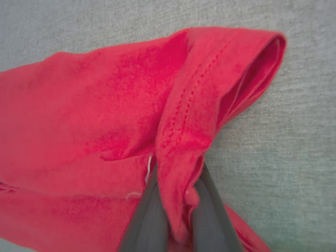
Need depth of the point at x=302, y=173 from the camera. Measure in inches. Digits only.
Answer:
2.9
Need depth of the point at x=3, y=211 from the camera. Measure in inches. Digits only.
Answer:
5.2
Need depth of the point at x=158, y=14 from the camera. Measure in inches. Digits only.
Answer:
4.0
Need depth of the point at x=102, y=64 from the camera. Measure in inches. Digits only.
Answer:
4.1
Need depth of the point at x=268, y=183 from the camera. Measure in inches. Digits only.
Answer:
3.1
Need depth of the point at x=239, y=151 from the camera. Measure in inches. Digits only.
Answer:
3.3
